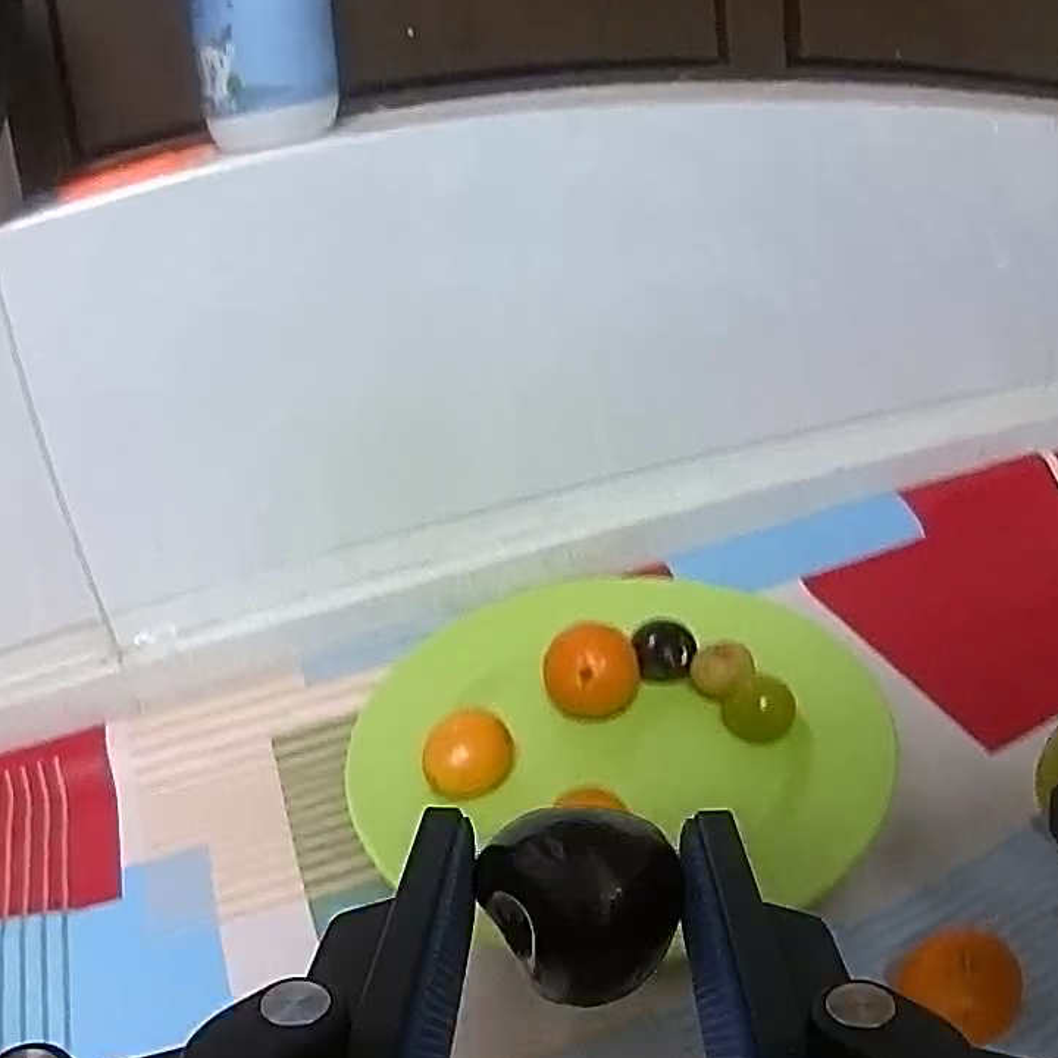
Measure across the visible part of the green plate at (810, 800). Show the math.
True span ≈ 22.2 cm
Opposite edges: (357, 719), (895, 752)
Apparent span = √((895 - 357)² + (752 - 719)²) = 539 px
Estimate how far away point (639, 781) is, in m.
0.356
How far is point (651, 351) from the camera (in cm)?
42.6
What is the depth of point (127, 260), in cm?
31.0
